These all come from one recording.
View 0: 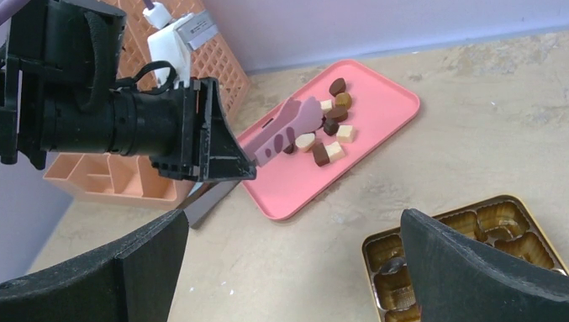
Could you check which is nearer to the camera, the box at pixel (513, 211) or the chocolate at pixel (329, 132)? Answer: The box
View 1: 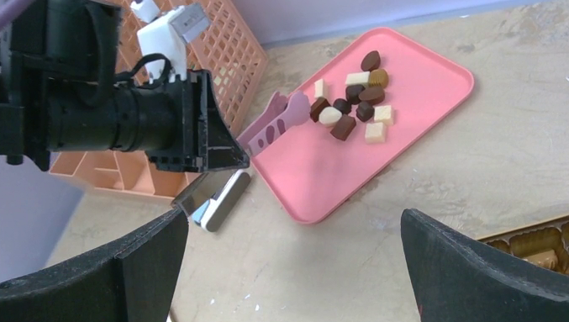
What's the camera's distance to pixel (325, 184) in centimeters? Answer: 49.6 centimeters
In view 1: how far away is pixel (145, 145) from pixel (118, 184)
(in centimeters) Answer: 39.2 centimeters
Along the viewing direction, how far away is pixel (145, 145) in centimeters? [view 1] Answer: 33.0 centimeters
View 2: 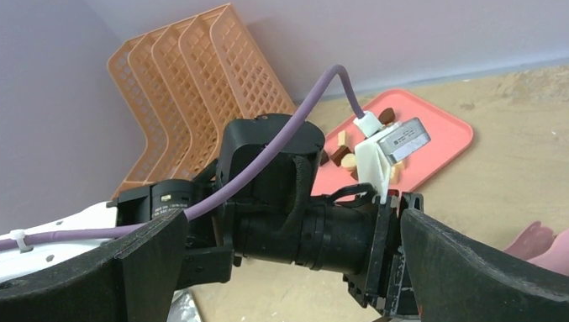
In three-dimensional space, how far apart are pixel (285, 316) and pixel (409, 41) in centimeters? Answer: 51.4 centimeters
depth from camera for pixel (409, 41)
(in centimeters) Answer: 65.9 centimeters
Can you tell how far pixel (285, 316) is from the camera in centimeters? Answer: 51.3 centimeters
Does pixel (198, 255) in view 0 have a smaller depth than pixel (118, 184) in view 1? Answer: Yes
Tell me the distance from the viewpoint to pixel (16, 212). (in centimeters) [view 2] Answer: 71.3 centimeters
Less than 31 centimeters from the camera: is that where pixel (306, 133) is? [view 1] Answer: No
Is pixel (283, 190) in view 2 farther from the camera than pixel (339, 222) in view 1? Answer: No
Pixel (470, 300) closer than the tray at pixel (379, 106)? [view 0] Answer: Yes
